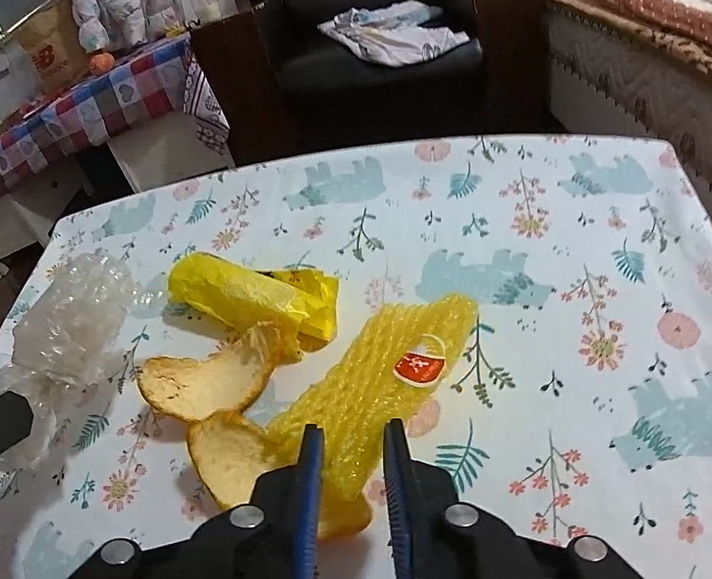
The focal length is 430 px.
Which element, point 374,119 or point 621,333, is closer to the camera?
point 621,333

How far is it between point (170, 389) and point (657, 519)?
200mm

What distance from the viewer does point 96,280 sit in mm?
156

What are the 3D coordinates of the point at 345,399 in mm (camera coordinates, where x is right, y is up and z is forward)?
(-3, -36, 136)

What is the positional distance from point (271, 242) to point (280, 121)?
958mm

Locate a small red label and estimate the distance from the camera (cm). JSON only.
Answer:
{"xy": [421, 366], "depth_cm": 13.8}

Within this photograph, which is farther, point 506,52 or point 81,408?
point 506,52

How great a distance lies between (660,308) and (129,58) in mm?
1459

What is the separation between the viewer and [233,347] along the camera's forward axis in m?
0.19

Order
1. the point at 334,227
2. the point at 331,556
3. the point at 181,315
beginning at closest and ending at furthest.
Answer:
the point at 331,556 → the point at 181,315 → the point at 334,227

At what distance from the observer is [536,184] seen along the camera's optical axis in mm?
238

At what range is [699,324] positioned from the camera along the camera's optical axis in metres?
0.15

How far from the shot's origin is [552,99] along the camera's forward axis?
104.9 centimetres

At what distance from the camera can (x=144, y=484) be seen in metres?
0.16

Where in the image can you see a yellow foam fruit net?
(385, 368)

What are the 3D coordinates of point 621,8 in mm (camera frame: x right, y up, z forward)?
(544, 596, 611)

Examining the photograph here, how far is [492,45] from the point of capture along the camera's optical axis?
0.94 m

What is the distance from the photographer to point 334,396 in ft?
0.45

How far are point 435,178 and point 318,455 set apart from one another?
0.20 meters
